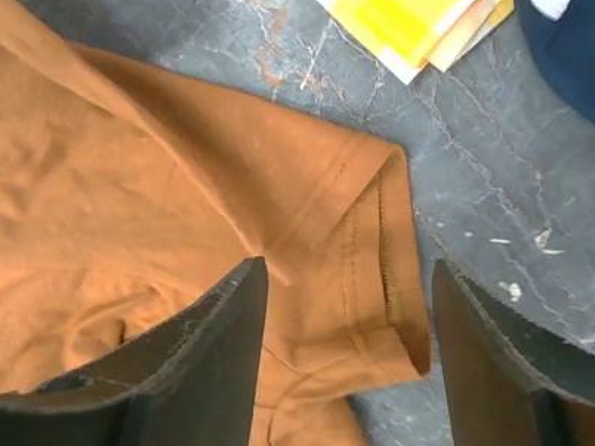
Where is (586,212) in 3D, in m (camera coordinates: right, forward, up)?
(0.118, 0.226, 0.004)

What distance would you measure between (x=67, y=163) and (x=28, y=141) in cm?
1.8

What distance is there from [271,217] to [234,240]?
2.2 cm

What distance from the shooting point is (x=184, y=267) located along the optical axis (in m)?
0.247

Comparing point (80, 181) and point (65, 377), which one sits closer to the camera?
point (65, 377)

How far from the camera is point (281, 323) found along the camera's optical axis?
9.50 inches

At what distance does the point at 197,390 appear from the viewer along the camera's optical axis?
85 millimetres

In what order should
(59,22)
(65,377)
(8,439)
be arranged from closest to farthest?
1. (8,439)
2. (65,377)
3. (59,22)

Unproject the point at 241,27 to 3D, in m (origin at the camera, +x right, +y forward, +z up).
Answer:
(-0.022, 0.228, 0.077)

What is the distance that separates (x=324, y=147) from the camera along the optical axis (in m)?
0.228

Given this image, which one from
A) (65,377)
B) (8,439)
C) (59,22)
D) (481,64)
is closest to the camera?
(8,439)

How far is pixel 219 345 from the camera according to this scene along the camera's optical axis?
0.322ft

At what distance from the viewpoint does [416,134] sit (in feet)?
0.749

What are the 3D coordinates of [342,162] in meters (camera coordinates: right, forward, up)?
(0.018, 0.228, 0.024)

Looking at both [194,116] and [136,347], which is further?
[194,116]

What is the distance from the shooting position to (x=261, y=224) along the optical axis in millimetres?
232

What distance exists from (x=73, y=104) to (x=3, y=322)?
10.0cm

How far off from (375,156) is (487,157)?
46mm

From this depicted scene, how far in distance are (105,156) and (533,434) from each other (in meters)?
0.219

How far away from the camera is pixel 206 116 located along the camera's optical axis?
23.3 centimetres

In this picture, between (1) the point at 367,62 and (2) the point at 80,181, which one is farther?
(2) the point at 80,181

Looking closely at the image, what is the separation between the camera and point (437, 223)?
0.236 m

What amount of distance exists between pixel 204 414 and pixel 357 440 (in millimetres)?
180
